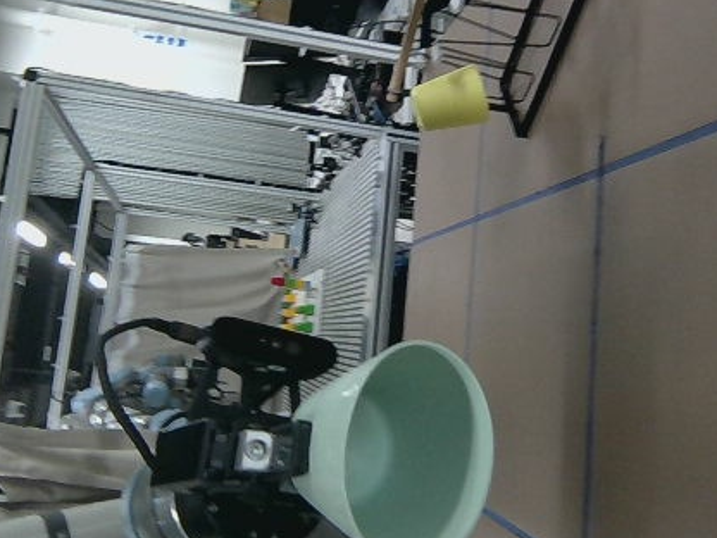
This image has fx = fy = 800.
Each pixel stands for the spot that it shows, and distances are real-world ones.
The segment joining pixel (305, 45) and pixel (490, 152) has a length of 0.547 meters.
The depth at pixel (669, 406) is 0.655 meters.
Comparing pixel (305, 45) and pixel (614, 256), the smaller distance from the camera belongs to pixel (614, 256).
